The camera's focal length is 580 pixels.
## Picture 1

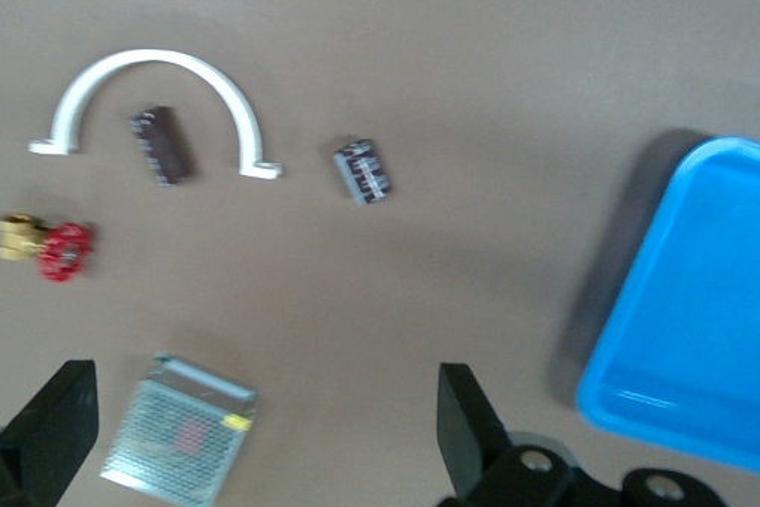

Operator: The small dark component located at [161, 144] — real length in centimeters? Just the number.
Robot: 6.3
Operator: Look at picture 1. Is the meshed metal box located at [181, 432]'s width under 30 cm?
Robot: Yep
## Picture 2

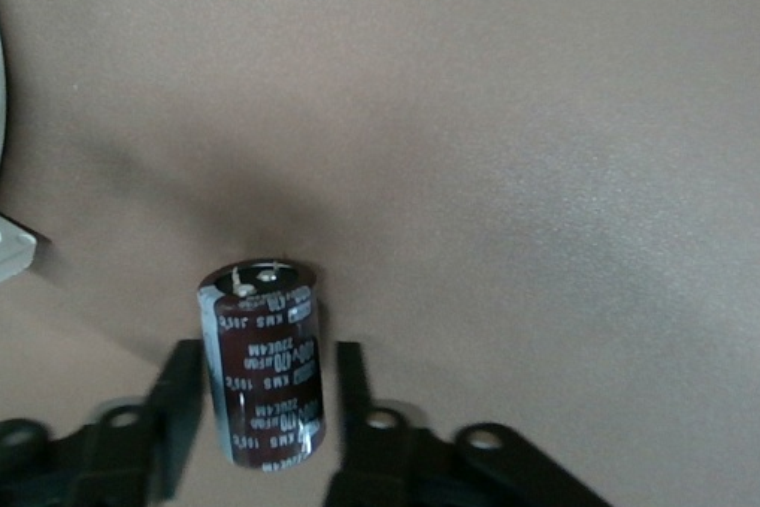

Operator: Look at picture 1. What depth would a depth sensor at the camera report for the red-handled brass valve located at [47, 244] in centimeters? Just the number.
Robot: 46.4
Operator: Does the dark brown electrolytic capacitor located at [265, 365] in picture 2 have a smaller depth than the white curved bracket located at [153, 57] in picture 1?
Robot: Yep
